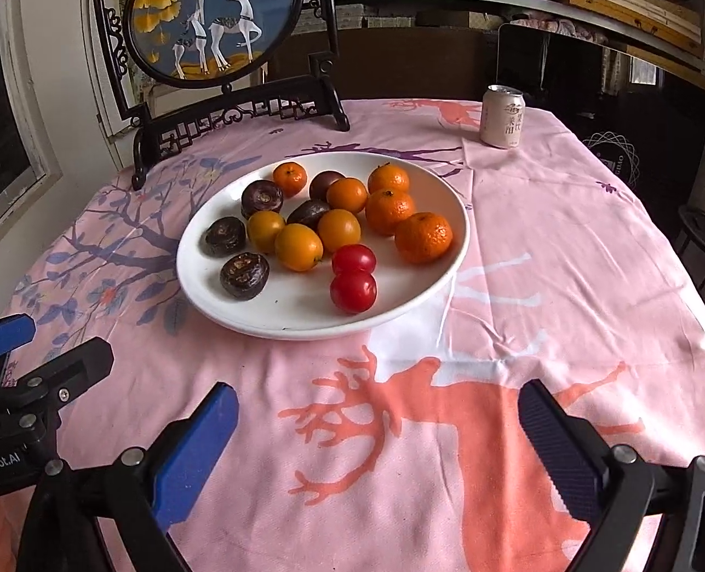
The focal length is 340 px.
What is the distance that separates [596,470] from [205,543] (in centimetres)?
19.9

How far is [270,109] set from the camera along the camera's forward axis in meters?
0.54

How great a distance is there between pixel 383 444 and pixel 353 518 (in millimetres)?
48

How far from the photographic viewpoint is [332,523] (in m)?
0.15

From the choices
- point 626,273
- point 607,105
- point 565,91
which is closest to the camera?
point 626,273

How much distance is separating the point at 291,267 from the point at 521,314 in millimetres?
183

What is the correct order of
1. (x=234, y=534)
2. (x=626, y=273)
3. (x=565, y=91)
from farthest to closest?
(x=565, y=91) > (x=626, y=273) > (x=234, y=534)

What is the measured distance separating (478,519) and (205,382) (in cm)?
19.9

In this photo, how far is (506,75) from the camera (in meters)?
0.89

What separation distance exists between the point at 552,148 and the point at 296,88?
444mm

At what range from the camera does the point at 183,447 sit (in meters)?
0.07

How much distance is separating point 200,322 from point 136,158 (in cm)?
42.1

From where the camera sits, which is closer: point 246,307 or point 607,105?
point 246,307

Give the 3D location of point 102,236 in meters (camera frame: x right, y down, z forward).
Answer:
(-0.370, -0.072, 0.391)

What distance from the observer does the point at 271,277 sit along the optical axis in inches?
10.95

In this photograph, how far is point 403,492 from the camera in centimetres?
15.9

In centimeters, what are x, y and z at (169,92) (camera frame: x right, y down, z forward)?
(-83.1, -85.1, 115.3)

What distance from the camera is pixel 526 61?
2.725ft

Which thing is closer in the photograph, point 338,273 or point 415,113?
point 338,273

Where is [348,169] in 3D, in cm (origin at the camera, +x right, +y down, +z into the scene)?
(-0.6, -13.3, 37.0)

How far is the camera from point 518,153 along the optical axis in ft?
1.38

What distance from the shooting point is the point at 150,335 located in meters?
0.25

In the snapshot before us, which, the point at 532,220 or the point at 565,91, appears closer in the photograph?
the point at 532,220
